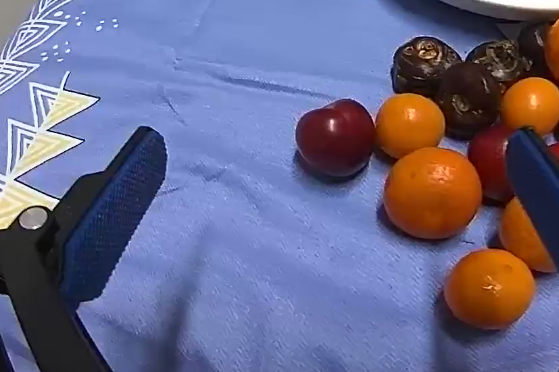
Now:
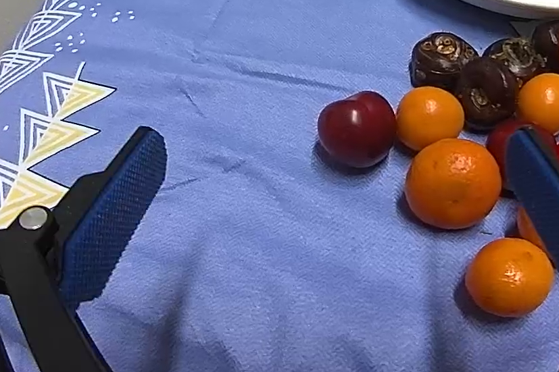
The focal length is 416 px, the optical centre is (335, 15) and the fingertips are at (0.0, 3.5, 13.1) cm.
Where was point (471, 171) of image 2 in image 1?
[449, 181]
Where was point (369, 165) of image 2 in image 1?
[348, 173]
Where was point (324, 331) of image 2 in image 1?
[302, 341]
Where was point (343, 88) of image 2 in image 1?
[324, 95]
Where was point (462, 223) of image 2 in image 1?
[442, 233]
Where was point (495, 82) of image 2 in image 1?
[477, 87]
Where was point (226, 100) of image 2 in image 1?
[207, 109]
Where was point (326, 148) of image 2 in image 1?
[304, 157]
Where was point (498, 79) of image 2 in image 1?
[480, 85]
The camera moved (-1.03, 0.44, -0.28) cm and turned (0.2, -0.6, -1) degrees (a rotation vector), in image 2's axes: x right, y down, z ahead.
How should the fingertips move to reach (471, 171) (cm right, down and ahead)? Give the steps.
In image 1: (449, 181)
Lens distortion: too large to triangulate
Estimated depth: about 16.8 cm
Right of the camera: about 6.0 cm
Down from the camera: about 6.9 cm
From the fingertips = (right, down, depth) - fingertips = (6.0, 6.9, 16.8) - (0.0, 3.5, 13.1) = (6.0, 3.4, 3.7) cm
Between the fingers? no
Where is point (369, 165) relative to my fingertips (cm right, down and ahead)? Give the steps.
In image 1: (348, 173)
Lens distortion: too large to triangulate
Estimated depth: about 20.3 cm
Right of the camera: about 1.8 cm
Down from the camera: about 7.6 cm
From the fingertips = (right, down, depth) - fingertips = (1.8, 7.6, 20.3) - (0.0, 3.5, 13.1) = (1.8, 4.1, 7.2) cm
Between the fingers? no
